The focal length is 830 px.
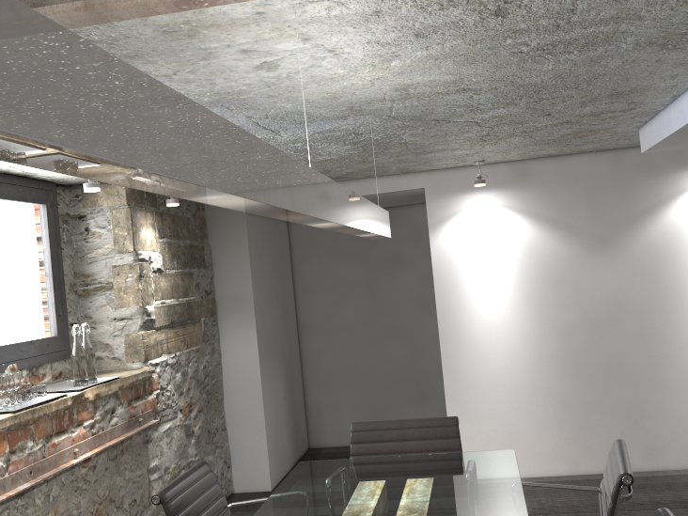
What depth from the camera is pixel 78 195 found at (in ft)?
15.5

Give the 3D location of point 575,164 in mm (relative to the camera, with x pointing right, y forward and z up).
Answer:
(1558, 5626, 626)

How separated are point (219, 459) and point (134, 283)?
5.50ft

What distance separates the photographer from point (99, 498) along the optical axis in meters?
3.96

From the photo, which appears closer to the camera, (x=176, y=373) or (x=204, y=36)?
(x=204, y=36)

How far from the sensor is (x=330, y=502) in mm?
2903

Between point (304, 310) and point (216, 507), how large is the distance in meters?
4.26

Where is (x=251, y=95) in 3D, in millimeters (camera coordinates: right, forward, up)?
(-324, 2909, 569)

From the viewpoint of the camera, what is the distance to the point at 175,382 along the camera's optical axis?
5.07m

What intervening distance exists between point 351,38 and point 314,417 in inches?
211

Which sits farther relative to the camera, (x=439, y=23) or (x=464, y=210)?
(x=464, y=210)

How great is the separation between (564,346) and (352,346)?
214cm

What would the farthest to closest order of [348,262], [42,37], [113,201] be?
[348,262] → [113,201] → [42,37]

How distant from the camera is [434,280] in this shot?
227 inches

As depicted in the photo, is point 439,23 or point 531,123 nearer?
point 439,23

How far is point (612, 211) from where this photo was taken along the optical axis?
5.59 m

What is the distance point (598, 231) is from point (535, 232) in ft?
1.35

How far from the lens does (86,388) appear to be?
3932 millimetres

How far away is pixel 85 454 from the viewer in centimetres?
379

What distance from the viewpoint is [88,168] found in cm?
84

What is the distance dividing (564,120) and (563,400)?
88.0 inches

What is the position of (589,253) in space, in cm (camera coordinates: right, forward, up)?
(165, 561, 3)

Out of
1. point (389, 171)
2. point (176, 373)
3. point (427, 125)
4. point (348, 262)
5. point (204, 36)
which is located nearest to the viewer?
point (204, 36)
